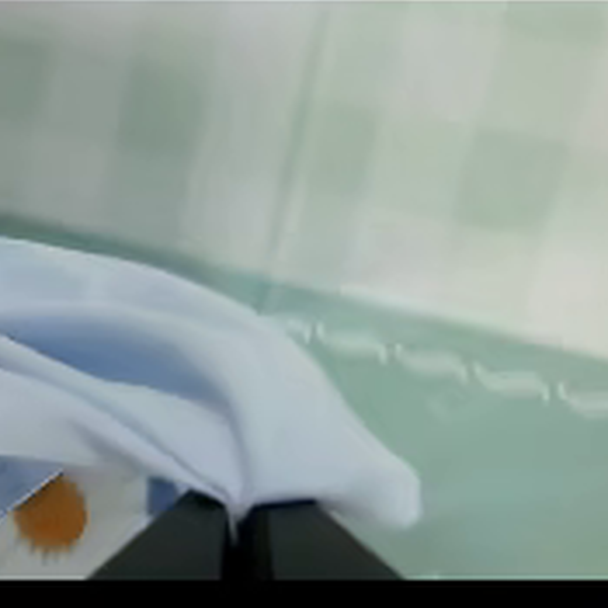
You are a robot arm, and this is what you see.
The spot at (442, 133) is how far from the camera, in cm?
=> 37.0 centimetres.
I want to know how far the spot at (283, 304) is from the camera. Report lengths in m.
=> 0.382 metres.
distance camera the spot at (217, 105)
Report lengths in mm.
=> 382 millimetres.
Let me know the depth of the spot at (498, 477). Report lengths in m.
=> 0.373 metres.
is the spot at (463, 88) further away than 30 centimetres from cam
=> Yes.
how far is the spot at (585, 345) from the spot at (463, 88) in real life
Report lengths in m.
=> 0.127 metres.
